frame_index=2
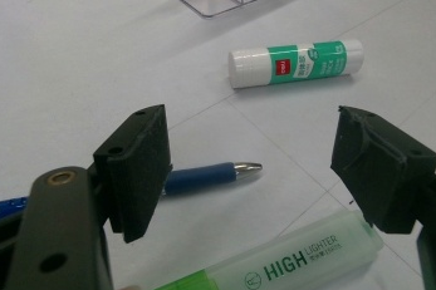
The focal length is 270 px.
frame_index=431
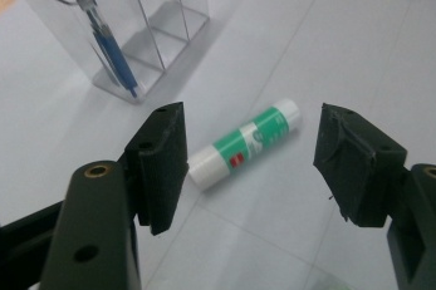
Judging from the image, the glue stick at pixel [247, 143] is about 9.5 centimetres long.
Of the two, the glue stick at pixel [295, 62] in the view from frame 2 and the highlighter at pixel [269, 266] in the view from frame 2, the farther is the glue stick.
